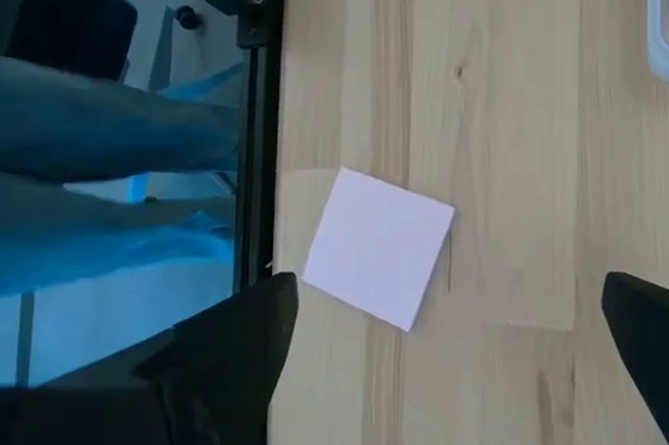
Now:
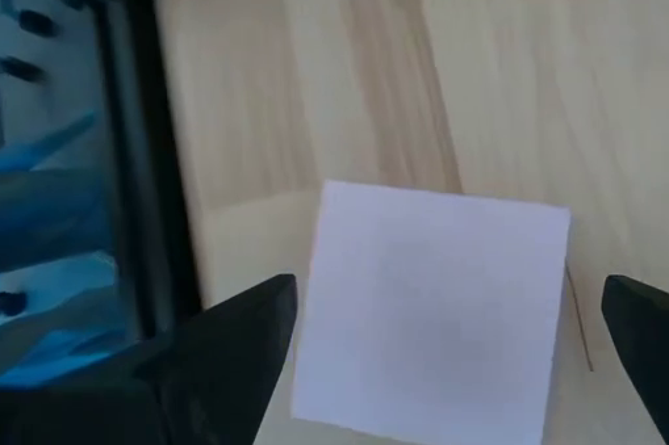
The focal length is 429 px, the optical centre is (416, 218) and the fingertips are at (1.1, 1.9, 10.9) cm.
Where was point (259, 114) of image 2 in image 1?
[319, 122]
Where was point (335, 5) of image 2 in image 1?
[368, 68]
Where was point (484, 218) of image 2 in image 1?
[412, 203]
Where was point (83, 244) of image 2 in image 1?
[228, 165]
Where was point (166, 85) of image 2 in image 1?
[278, 98]
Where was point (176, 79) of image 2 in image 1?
[283, 95]
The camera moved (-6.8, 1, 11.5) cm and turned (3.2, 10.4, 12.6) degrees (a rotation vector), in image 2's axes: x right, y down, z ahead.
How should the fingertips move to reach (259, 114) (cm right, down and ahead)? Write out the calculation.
Match in image 1: (319, 122)
Lens distortion: small
Corrected for the turn = (319, 122) rotated by (-3.2, -10.4, -12.6) degrees = (217, 175)
Disparity in y = 175 - 114 = 61 px
Pixels from centre = 175 - 218 = -43 px
Depth = (focal length * move down - pixels from centre * move ahead) / disparity = (429 * 1 - (-43) * 11.5) / 61 = (429 - (-494.5)) / 61 = 923.5 / 61 = 15.1 cm
Right of the camera = (x - centre x) * depth / focal length = (259 - 416) * 15.1 / 429 = -5.5 cm
Down from the camera = (y - centre y) * depth / focal length = (114 - 218) * 15.1 / 429 = -3.7 cm
Offset = (right, down, depth) - fingertips = (-5.5, -3.7, 15.1) - (1.1, 1.9, 10.9) = (-6.6, -5.6, 4.2) cm
Is that point where the fingertips would close? no
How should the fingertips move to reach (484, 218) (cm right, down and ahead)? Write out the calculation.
Match in image 1: (412, 203)
Lens distortion: small
Corrected for the turn = (412, 203) rotated by (-3.2, -10.4, -12.6) degrees = (333, 237)
Disparity in x = 333 - 484 = -151 px
Pixels from centre = 333 - 416 = -83 px
Depth = (focal length * move right - pixels from centre * move ahead) / disparity = (429 * (-6.8) - (-83) * 11.5) / (-151) = (-2917.2 - (-954.5)) / (-151) = -1962.7 / (-151) = 13.0 cm
Right of the camera = (x - centre x) * depth / focal length = (484 - 416) * 13.0 / 429 = 2.1 cm
Down from the camera = (y - centre y) * depth / focal length = (218 - 218) * 13.0 / 429 = 0.0 cm
Offset = (right, down, depth) - fingertips = (2.1, 0.0, 13.0) - (1.1, 1.9, 10.9) = (1.0, -1.9, 2.1) cm
Is that point where the fingertips would close? no
